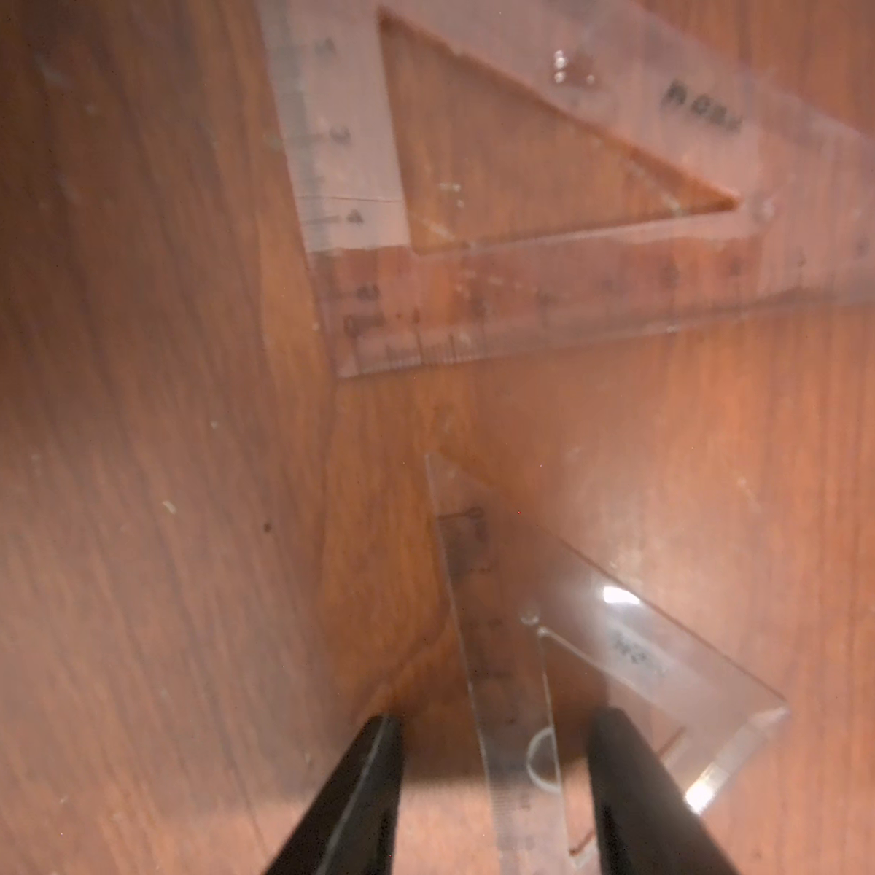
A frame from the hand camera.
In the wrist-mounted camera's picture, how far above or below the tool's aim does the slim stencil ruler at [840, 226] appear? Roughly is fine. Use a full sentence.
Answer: In the wrist camera image, the vertical offset of the slim stencil ruler at [840, 226] from the gripper's pointing line is 8 centimetres up.
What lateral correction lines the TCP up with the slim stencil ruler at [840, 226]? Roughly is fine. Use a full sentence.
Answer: The left/right gap between the gripper fingers and the slim stencil ruler at [840, 226] measures 6 centimetres to the right.
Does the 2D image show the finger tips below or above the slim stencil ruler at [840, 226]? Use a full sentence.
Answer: In the 2D image, the finger tips are below the slim stencil ruler at [840, 226].
